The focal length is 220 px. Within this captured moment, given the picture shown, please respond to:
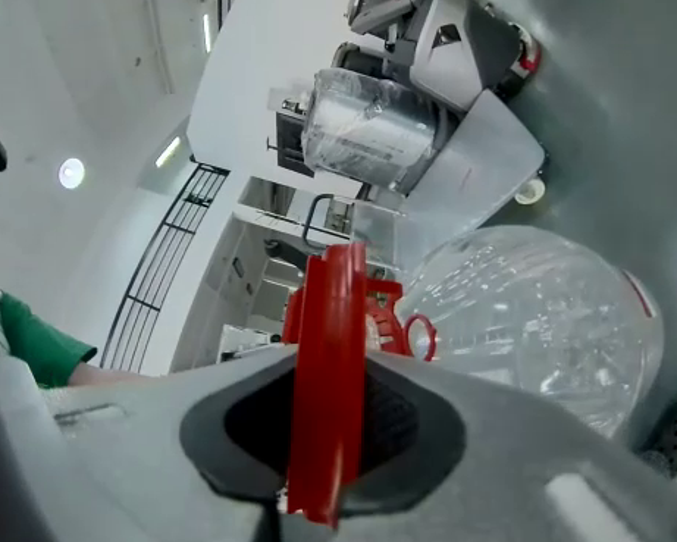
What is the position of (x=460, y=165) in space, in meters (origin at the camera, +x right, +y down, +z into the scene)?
(0.627, -0.516, 0.978)

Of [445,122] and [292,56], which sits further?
[292,56]

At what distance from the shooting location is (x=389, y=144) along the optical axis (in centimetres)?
128.5

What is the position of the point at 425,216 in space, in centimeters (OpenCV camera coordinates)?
(52.1, -31.3, 126.5)

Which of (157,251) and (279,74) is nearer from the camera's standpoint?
(279,74)

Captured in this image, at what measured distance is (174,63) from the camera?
11.902ft

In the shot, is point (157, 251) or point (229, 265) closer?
point (157, 251)

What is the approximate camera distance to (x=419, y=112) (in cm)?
116.3

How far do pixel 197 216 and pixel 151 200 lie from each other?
3.925 feet

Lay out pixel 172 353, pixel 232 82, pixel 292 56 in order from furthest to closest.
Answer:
pixel 172 353 → pixel 232 82 → pixel 292 56

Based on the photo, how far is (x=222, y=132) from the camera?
3.113m

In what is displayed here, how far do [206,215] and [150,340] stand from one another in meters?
2.382

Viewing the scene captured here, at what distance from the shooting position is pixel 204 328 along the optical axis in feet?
13.654

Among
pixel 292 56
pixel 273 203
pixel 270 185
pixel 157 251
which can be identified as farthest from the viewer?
pixel 273 203

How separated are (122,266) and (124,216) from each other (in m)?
1.106

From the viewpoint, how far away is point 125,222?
331.7 cm

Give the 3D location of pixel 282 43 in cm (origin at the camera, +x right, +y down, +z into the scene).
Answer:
(-61.5, -254.7, 170.6)

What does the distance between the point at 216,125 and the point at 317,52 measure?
2204mm

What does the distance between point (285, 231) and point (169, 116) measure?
469.1cm

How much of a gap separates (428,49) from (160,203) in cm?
506.1

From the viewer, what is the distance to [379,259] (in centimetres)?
140.8

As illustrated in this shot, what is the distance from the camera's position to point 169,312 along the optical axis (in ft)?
10.182

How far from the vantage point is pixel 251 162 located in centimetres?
372.0
